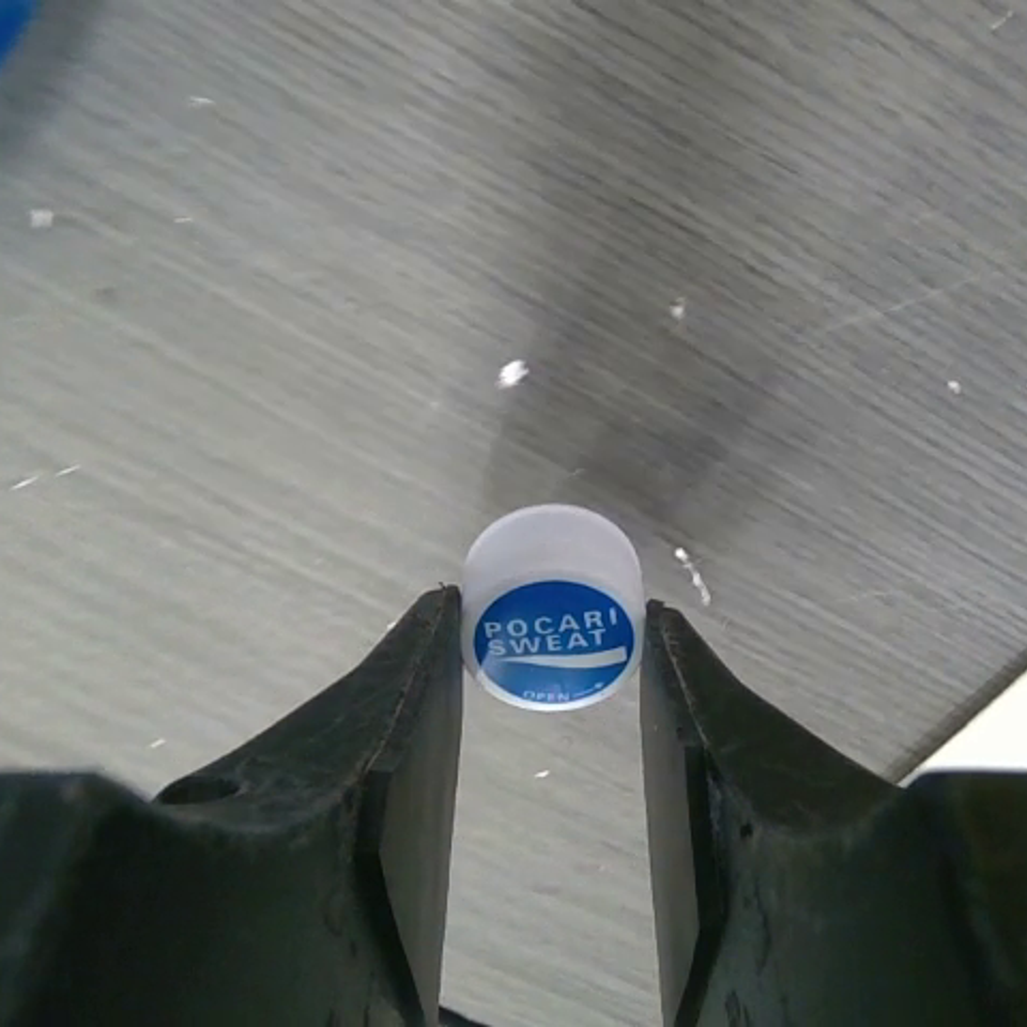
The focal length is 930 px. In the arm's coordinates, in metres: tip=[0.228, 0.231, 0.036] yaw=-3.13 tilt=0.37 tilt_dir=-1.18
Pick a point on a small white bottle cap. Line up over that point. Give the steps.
Small white bottle cap: pixel (550, 583)
Where the gripper would land: (553, 620)
Error right in the image: about 0.001 m
Error up in the image: about 0.014 m
Image right, in the arm's axes = (cos(yaw), sin(yaw)) = (cos(-3.13), sin(-3.13)) = (-1.000, -0.012)
Image up, in the arm's axes = (-sin(yaw), cos(yaw)) = (0.012, -1.000)
Move = error right * image right + error up * image up = 0.001 * (-1.000, -0.012) + 0.014 * (0.012, -1.000) = (-0.001, -0.014) m
Goal = tip + move = (0.228, 0.231) + (-0.001, -0.014) = (0.227, 0.217) m
Distance to move = sqrt((-0.001)^2 + (-0.014)^2) = 0.014 m
Already lined up (within 0.02 m)? 0.014 < 0.02, so yes
